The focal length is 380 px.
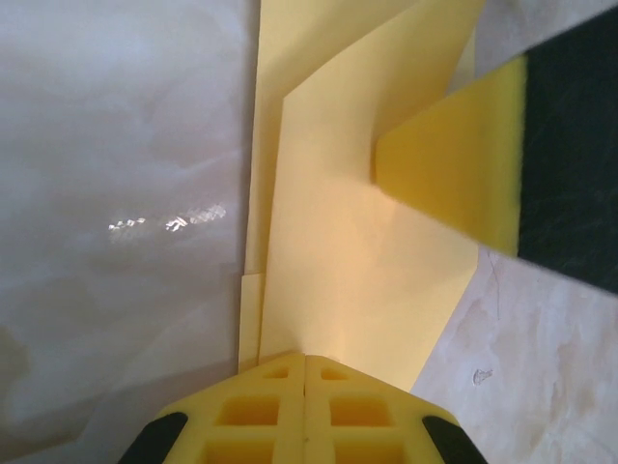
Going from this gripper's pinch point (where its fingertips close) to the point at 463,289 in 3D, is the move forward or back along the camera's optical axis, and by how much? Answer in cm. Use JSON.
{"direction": "forward", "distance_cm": 4.4}

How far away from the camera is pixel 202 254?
0.08m

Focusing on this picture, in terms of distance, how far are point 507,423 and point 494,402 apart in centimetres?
1.6

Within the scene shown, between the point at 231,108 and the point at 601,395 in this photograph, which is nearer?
the point at 231,108

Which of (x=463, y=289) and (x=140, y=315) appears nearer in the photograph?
(x=140, y=315)

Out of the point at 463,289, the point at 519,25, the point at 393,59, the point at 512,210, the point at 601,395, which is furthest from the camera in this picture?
the point at 601,395

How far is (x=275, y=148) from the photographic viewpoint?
88 millimetres

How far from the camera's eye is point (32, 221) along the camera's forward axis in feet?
0.21

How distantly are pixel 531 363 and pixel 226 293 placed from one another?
6.23 inches

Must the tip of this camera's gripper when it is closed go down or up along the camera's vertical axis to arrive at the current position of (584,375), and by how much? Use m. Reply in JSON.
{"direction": "down", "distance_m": 0.045}

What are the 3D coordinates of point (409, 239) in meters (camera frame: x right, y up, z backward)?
(0.032, -0.001, -0.114)

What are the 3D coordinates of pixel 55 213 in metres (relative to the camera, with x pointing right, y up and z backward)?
(-0.043, 0.004, -0.065)

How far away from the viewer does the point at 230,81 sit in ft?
0.28

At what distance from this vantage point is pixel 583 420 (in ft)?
0.70

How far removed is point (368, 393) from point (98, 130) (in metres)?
0.07

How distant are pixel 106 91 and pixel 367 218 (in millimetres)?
67

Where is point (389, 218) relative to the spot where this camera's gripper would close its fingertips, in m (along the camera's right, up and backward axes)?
(0.024, 0.039, -0.015)

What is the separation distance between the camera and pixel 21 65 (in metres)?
0.06

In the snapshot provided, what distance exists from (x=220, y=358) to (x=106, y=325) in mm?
25

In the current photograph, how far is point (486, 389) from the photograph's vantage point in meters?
0.15

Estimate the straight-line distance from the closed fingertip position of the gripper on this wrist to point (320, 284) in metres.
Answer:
0.02

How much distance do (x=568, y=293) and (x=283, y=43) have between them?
0.19m

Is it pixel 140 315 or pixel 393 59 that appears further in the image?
pixel 393 59

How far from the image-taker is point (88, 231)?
68 mm

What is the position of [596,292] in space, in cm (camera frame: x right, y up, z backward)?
(17.1, -3.3, -21.9)

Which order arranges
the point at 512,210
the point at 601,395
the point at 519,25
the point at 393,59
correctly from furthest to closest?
the point at 601,395, the point at 519,25, the point at 393,59, the point at 512,210

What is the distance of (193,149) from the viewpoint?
0.08 meters
